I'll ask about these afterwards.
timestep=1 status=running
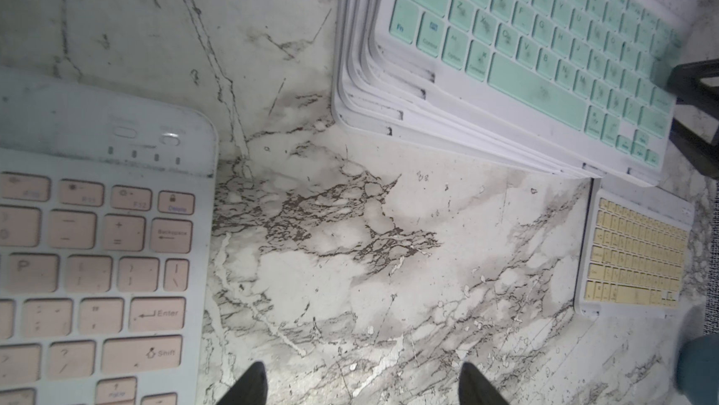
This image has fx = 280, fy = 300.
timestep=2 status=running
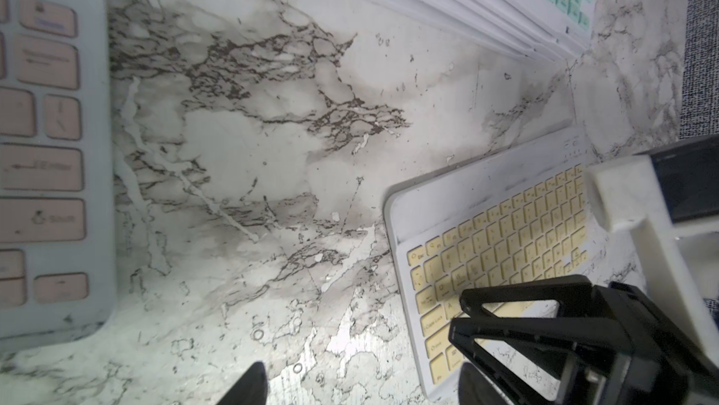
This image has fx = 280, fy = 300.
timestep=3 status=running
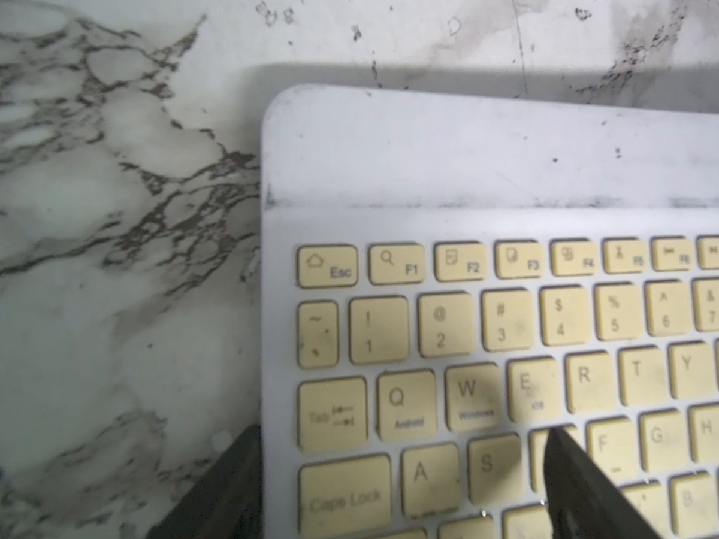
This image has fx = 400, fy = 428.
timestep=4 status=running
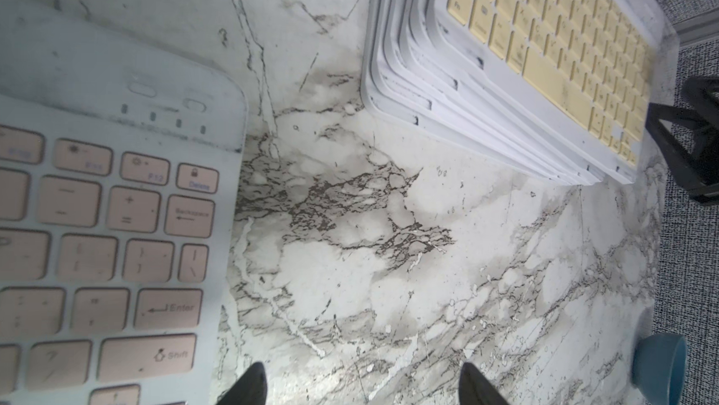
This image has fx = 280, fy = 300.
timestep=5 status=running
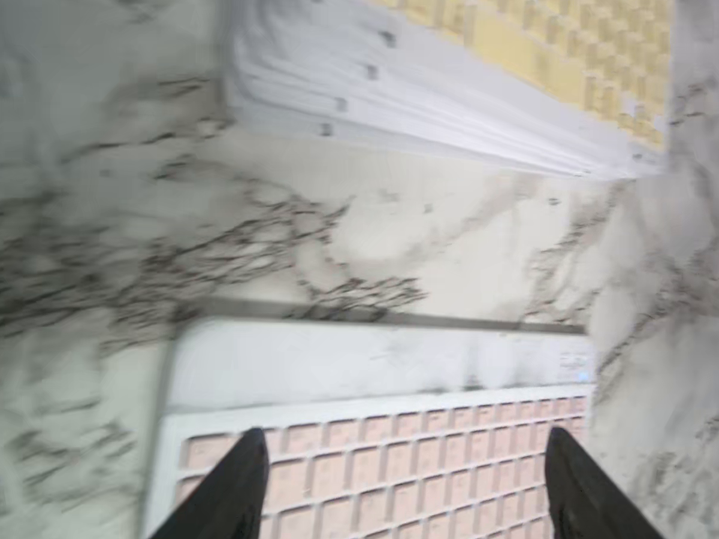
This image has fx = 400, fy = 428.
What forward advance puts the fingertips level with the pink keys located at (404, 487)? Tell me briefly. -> 48 millimetres forward.
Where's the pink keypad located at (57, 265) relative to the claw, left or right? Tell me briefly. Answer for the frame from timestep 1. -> Should be left.
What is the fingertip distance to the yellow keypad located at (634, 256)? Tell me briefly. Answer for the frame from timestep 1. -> I'd put it at 403 millimetres.
